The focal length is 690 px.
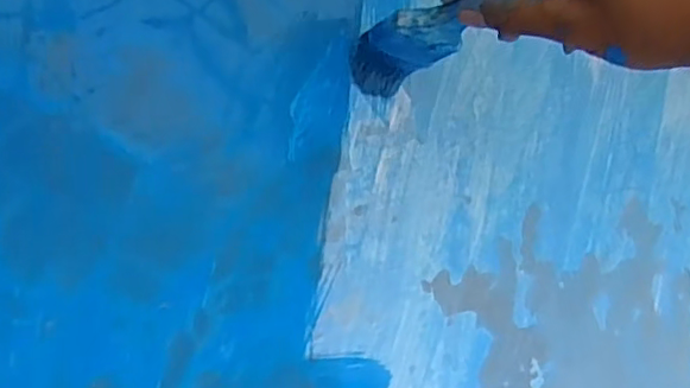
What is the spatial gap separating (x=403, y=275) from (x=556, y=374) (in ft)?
0.547

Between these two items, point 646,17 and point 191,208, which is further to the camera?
point 191,208

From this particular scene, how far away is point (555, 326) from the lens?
52.5 cm

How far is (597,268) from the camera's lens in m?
0.547

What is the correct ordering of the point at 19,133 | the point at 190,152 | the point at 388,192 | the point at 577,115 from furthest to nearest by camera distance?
the point at 577,115
the point at 388,192
the point at 190,152
the point at 19,133

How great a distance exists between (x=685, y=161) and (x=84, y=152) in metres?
0.496

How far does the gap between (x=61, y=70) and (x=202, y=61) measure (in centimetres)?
7.3

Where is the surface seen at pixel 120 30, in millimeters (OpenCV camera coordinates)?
(-118, -86, 374)

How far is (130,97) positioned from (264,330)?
0.153 m

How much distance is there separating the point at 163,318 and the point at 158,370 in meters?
0.028

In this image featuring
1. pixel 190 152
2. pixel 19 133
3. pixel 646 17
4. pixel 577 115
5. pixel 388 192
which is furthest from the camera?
pixel 577 115

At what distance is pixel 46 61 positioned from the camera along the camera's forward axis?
0.357 meters

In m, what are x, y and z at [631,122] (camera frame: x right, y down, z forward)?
(0.241, -0.060, 0.564)

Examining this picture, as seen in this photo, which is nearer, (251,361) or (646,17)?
(646,17)

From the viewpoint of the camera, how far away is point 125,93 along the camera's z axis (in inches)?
14.74

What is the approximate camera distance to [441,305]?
1.556 feet

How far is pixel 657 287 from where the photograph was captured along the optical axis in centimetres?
58.5

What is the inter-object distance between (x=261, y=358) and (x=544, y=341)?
0.751 ft

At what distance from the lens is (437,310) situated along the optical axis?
47.3 cm

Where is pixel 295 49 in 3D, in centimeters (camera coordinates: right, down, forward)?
(-3.0, -8.8, 42.1)

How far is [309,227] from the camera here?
42.7cm

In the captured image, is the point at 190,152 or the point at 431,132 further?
the point at 431,132

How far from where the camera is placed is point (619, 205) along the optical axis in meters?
0.561
